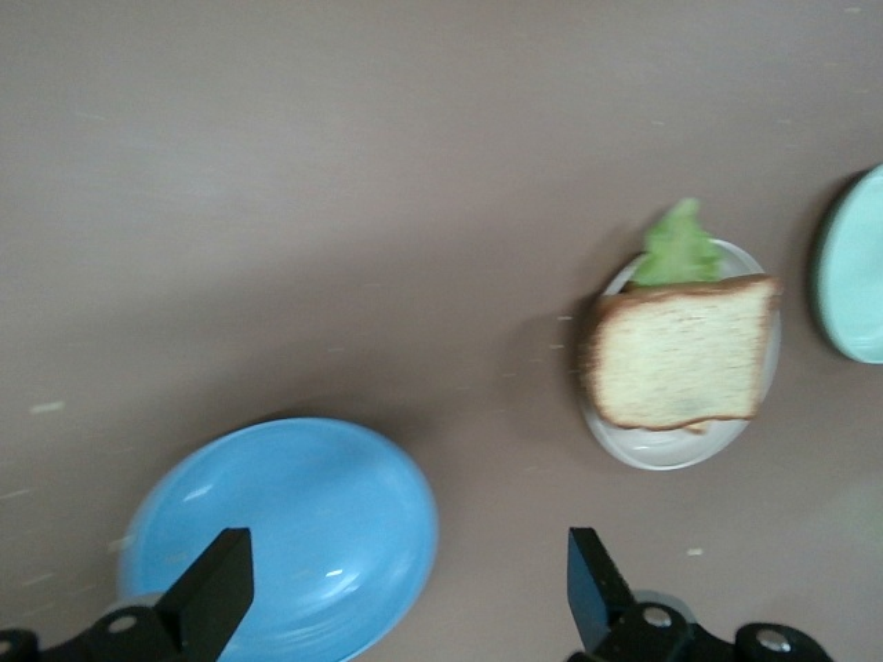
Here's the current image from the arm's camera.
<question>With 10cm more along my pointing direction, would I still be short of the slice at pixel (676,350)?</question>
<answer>Yes.</answer>
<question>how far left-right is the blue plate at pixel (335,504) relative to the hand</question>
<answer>Left 0.070m.</answer>
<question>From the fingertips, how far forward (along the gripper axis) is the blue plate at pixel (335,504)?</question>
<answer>0.217m.</answer>
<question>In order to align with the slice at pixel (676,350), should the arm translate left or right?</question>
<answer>Right.</answer>
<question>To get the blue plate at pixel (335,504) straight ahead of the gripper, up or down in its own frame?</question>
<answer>Down.</answer>
